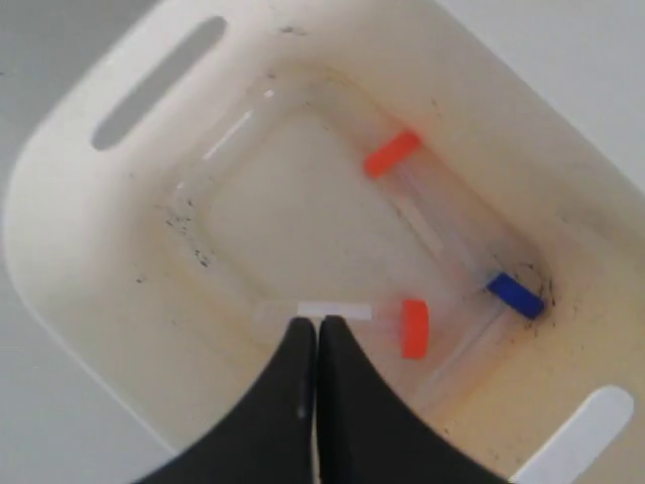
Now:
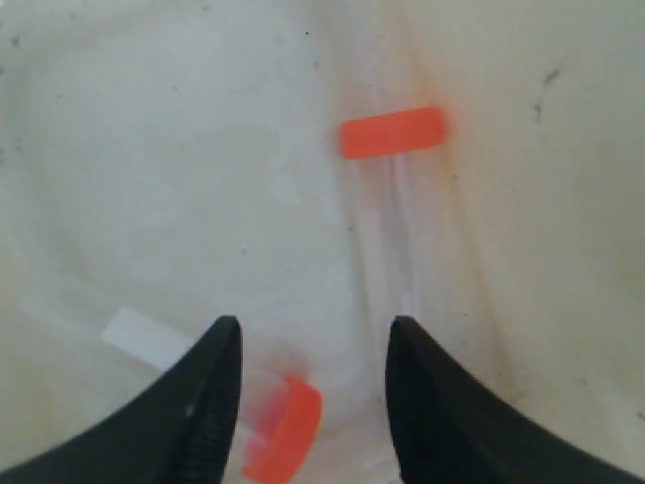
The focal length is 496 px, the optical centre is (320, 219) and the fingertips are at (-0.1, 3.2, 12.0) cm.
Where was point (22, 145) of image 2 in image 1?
[216, 247]
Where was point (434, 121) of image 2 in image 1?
[409, 136]
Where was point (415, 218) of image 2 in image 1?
[431, 191]
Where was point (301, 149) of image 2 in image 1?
[349, 185]
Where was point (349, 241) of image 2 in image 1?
[401, 220]
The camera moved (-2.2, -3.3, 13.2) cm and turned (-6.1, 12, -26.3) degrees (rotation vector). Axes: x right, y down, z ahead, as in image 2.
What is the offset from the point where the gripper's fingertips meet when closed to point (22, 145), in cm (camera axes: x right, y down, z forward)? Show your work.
Same point in image 1: (216, 247)
Lens distortion: small
Corrected for the turn = (216, 247) rotated by (6.1, -12, 26.3) degrees = (114, 119)
Parallax in x = 114 - 22 = 92 px
Pixels from centre = 114 - 320 = -206 px
Depth = (focal length * move right - pixels from centre * move ahead) / parallax = (496 * (-2.2) - (-206) * 13.2) / 92 = (-1091.2 - (-2719.2)) / 92 = 1628 / 92 = 17.7 cm
Right of the camera = (x - centre x) * depth / focal length = (22 - 320) * 17.7 / 496 = -10.6 cm
Down from the camera = (y - centre y) * depth / focal length = (145 - 219) * 17.7 / 496 = -2.6 cm
Offset = (right, down, depth) - fingertips = (-10.6, -2.6, 17.7) - (-0.1, 3.2, 12.0) = (-10.5, -5.8, 5.7) cm
Would closing now pinch that exact spot? no
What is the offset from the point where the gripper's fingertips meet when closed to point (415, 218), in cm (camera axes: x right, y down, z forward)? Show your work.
Same point in image 1: (431, 191)
Lens distortion: small
Corrected for the turn = (431, 191) rotated by (6.1, -12, 26.3) degrees = (342, 169)
Parallax in x = 342 - 415 = -73 px
Pixels from centre = 342 - 320 = 22 px
Depth = (focal length * move right - pixels from centre * move ahead) / parallax = (496 * (-2.2) - 22 * 13.2) / (-73) = (-1091.2 - 290.4) / (-73) = -1381.6 / (-73) = 18.9 cm
Right of the camera = (x - centre x) * depth / focal length = (415 - 320) * 18.9 / 496 = 3.6 cm
Down from the camera = (y - centre y) * depth / focal length = (218 - 219) * 18.9 / 496 = 0.0 cm
Offset = (right, down, depth) - fingertips = (3.6, 0.0, 18.9) - (-0.1, 3.2, 12.0) = (3.7, -3.2, 6.9) cm
Would closing now pinch that exact spot? no
